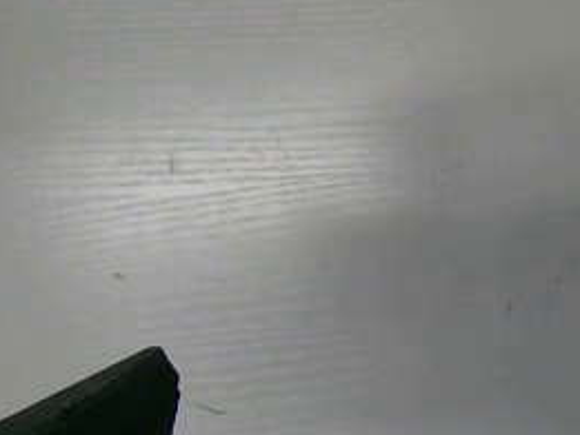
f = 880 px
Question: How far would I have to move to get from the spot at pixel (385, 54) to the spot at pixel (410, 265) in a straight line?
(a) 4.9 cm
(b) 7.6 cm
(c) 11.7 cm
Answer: (b) 7.6 cm

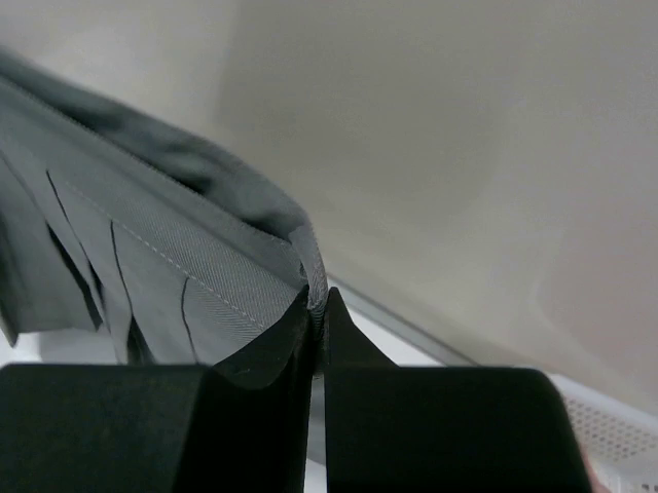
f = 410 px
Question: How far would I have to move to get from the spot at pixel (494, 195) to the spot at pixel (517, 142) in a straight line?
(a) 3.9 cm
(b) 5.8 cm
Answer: (b) 5.8 cm

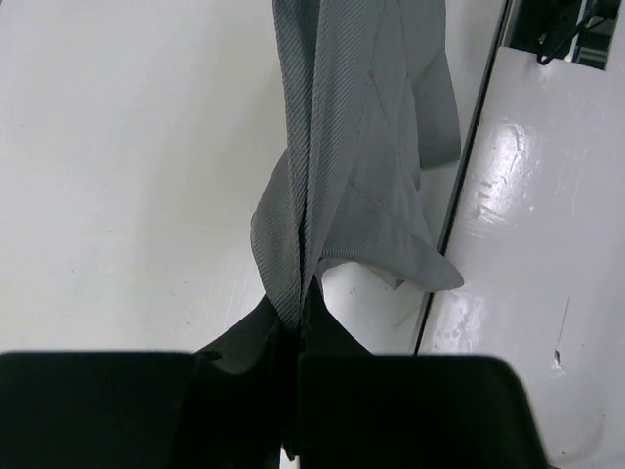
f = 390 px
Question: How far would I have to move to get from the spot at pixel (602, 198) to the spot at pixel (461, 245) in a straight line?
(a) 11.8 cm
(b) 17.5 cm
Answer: (b) 17.5 cm

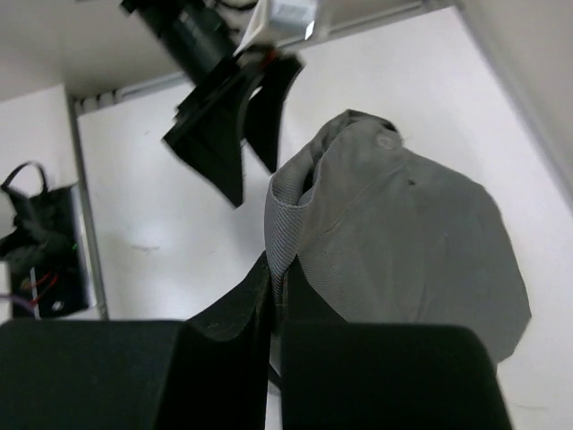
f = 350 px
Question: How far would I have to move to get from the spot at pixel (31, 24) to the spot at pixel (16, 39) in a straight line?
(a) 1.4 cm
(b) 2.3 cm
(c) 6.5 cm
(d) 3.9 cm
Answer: (d) 3.9 cm

